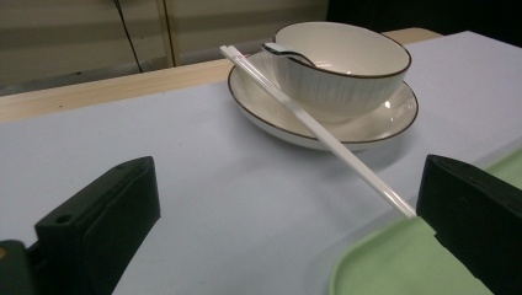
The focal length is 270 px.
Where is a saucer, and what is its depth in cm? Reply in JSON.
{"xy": [365, 132], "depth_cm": 24.7}
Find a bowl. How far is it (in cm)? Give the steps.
Pixel: (341, 89)
Edges: (275, 72), (405, 72)
Span in the image = 405 − 275 = 130 px
Physical span ≈ 9.9 cm
Depth = focal length × physical span ÷ span in the image = 270 × 9.9 ÷ 130 = 20.6 cm
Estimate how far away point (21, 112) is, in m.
0.28
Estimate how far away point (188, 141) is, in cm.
23.3
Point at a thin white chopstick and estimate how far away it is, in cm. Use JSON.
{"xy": [321, 135], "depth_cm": 19.4}
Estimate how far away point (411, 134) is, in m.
0.26
